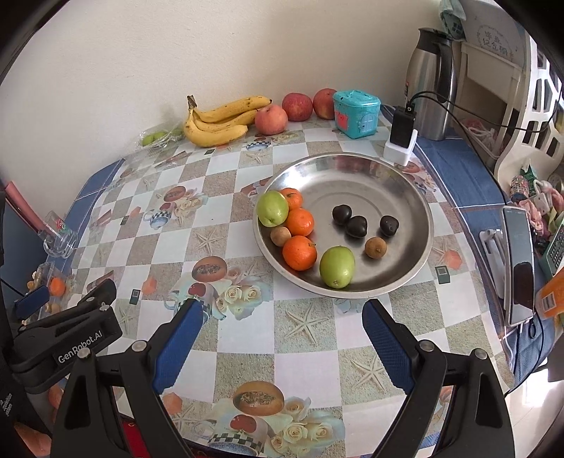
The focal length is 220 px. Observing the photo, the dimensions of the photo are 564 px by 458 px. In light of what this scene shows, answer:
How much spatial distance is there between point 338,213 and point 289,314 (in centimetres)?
14.2

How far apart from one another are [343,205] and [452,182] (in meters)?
0.247

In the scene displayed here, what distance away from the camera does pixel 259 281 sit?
0.855 feet

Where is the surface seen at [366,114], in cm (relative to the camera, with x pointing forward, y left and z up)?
(34.5, -16.7, 25.0)

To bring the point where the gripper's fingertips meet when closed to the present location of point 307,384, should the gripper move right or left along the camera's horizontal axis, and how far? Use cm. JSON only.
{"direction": "right", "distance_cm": 2.6}

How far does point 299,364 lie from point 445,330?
0.177 meters

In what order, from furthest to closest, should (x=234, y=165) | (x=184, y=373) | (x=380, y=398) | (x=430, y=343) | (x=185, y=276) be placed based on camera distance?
(x=234, y=165) → (x=185, y=276) → (x=184, y=373) → (x=380, y=398) → (x=430, y=343)

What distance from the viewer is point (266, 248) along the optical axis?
9.73 inches

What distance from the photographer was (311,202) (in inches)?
12.43

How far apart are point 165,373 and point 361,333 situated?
0.201 metres

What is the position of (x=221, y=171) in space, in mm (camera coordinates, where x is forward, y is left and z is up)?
(390, 115, 136)

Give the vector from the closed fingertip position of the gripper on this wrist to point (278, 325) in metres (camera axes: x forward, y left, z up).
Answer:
(0.099, 0.004, -0.055)

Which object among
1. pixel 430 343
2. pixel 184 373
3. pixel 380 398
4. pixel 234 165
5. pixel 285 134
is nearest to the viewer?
pixel 430 343

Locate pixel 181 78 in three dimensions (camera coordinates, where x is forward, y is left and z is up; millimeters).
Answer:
(414, 270, 446)

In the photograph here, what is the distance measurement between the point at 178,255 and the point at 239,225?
0.104 m

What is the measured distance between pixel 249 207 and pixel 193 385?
26.5 cm

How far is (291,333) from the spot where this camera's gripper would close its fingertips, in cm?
11.1

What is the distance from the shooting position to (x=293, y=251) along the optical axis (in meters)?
0.237

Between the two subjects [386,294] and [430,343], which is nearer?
[430,343]

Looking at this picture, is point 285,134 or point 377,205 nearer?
point 377,205

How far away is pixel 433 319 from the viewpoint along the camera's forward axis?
0.641 feet

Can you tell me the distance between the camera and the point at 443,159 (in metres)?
0.334

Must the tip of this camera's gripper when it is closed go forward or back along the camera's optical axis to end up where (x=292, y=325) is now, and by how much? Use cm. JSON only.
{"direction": "forward", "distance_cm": 9.6}

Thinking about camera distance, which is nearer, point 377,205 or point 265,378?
point 265,378

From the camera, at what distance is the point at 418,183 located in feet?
1.008

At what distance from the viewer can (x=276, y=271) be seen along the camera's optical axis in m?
0.264

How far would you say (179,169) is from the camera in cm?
43.0
